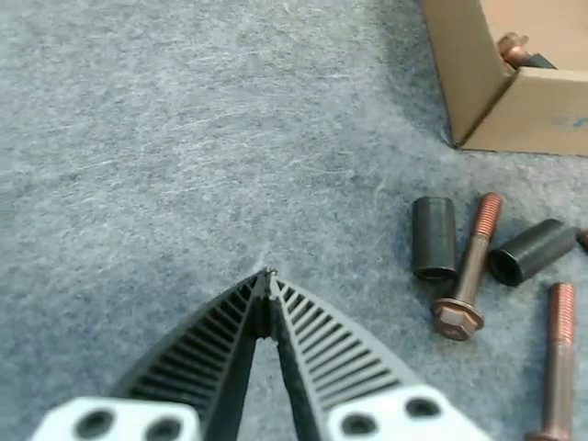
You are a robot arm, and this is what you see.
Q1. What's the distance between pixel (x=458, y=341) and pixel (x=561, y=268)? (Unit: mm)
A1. 64

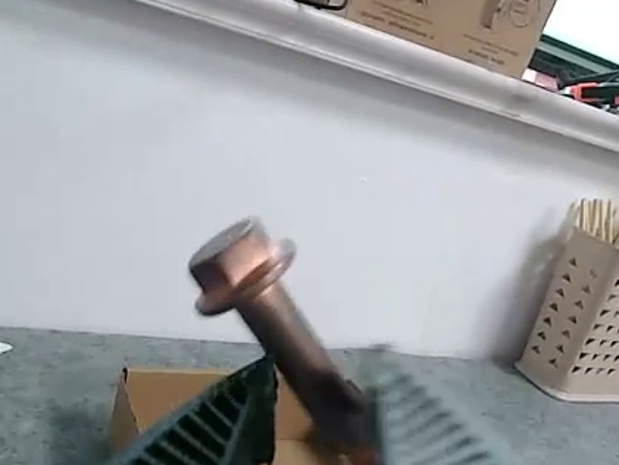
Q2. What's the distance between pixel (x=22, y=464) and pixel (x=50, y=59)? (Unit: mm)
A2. 244

